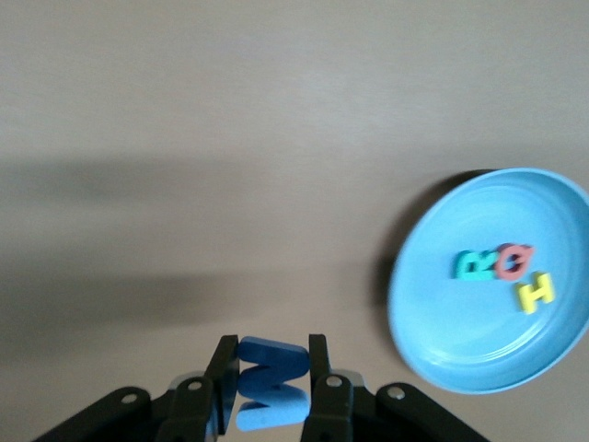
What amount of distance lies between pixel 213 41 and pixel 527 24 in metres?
0.237

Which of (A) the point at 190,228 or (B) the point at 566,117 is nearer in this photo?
(A) the point at 190,228

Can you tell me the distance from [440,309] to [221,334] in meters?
0.185

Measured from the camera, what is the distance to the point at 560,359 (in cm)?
31.4

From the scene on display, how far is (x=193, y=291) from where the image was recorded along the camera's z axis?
271 millimetres

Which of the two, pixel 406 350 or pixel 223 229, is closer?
pixel 223 229

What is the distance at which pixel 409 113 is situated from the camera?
0.269 meters

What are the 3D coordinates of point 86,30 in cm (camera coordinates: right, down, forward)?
(-13.2, -12.1, 22.3)

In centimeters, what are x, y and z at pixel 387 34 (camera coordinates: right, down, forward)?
(6.6, -13.5, 25.4)

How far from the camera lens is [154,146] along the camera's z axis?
0.244 metres

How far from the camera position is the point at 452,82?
270mm

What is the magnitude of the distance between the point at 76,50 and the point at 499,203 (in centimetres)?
32.7

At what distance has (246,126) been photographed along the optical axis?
0.252 metres

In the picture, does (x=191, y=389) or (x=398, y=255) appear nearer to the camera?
(x=191, y=389)

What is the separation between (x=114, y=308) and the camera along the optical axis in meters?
0.263

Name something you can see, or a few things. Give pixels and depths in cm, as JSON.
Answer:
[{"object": "blue plate", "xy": [443, 323], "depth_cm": 30.7}]

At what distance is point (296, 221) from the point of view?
0.894 ft

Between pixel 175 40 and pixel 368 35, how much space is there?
0.437 feet
